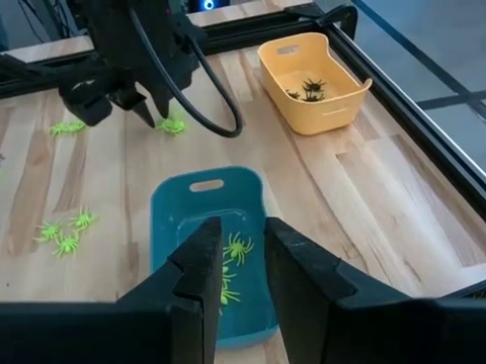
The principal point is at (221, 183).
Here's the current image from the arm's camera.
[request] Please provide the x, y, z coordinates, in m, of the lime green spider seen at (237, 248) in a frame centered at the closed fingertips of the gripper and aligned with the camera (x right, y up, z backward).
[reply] 0.008, -0.048, -0.210
